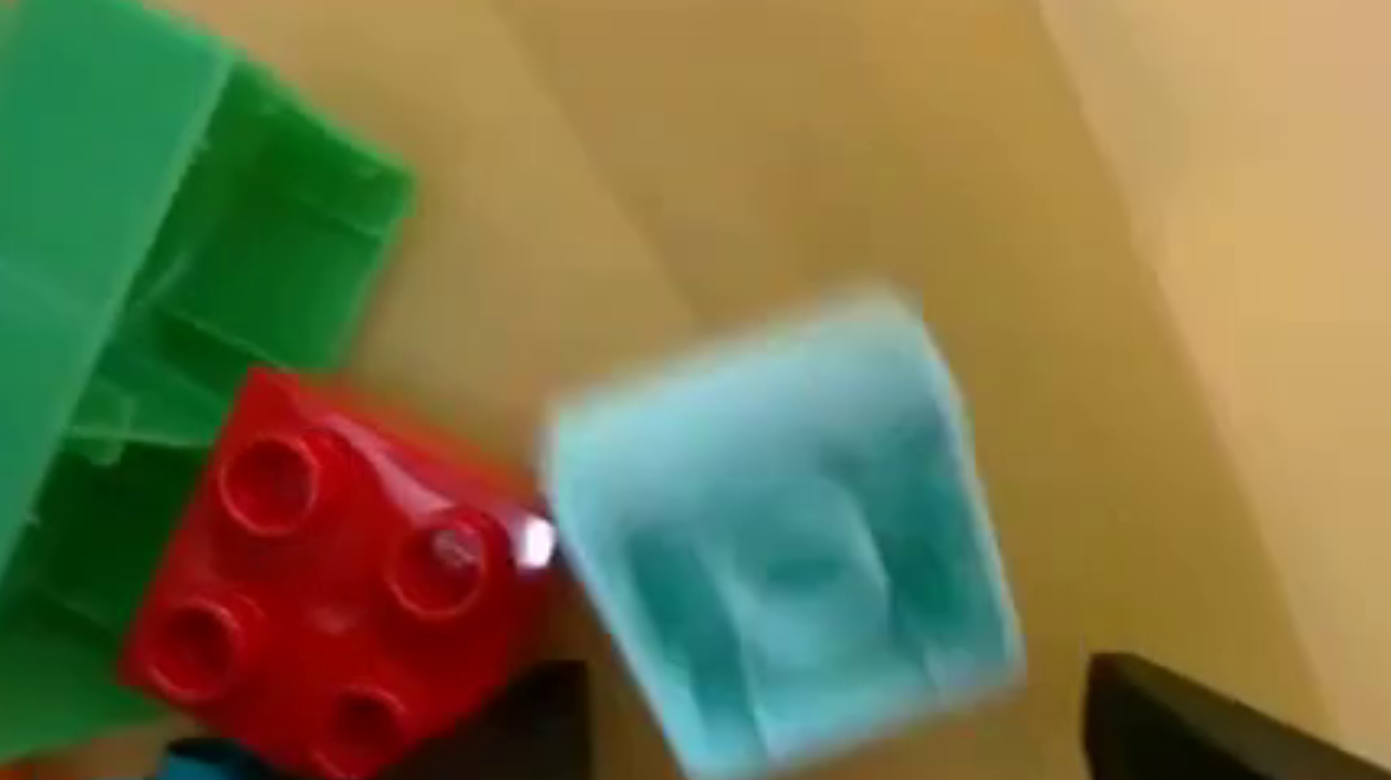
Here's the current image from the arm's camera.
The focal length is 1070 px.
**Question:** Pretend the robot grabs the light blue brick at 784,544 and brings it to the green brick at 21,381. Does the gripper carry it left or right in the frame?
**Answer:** left

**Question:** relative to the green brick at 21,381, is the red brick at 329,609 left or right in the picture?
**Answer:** right

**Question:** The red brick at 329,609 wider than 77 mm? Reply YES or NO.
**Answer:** NO

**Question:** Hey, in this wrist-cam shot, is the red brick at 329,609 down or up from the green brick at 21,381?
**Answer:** down

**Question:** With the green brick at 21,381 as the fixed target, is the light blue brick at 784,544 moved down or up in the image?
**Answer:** up

